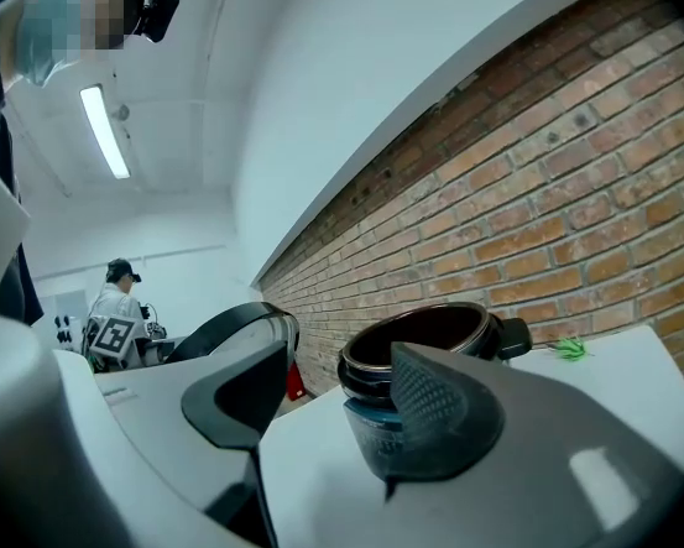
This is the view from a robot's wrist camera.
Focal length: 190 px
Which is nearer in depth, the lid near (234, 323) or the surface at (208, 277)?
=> lid near (234, 323)
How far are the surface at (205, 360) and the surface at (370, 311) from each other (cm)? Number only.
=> 77.0
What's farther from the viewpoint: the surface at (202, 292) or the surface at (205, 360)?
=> surface at (202, 292)
